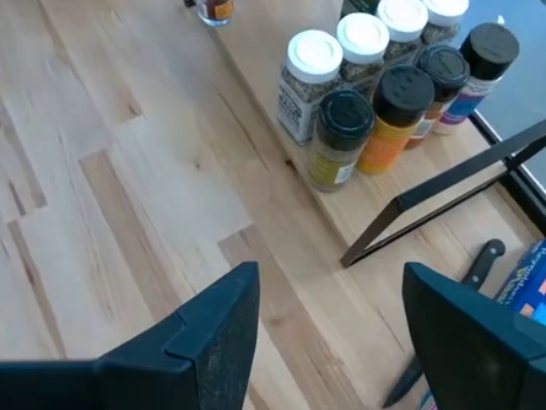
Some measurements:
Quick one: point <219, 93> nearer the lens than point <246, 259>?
no

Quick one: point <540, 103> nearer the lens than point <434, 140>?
no

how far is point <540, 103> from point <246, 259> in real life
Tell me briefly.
The estimated distance from point <540, 103> to point <246, 259> is 1554 mm.

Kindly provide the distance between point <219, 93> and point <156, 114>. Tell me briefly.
From point <219, 93> to point <156, 114> it is 77 mm.

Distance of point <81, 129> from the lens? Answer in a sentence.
From the look of it, point <81, 129> is 461 mm from the camera.

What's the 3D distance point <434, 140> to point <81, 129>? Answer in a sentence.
The vector from point <434, 140> to point <81, 129> has a length of 391 mm.

